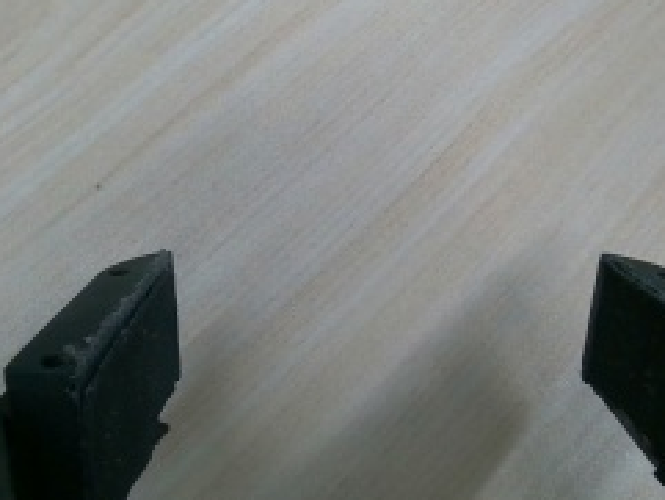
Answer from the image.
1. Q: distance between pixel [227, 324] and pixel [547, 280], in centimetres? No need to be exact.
7cm.
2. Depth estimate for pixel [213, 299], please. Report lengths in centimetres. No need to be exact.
12cm.
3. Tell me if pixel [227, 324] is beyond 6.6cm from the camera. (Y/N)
Y.
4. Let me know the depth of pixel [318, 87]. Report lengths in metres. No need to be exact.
0.14m.
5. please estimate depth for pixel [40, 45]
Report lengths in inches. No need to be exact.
5in.
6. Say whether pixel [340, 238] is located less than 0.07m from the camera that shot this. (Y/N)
N.
